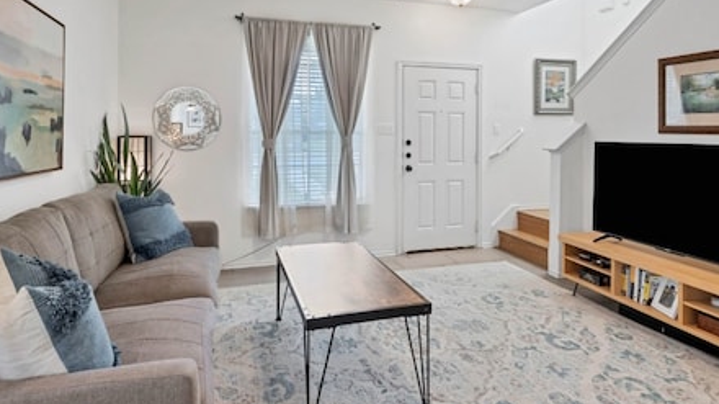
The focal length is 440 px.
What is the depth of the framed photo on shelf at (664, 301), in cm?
270.3
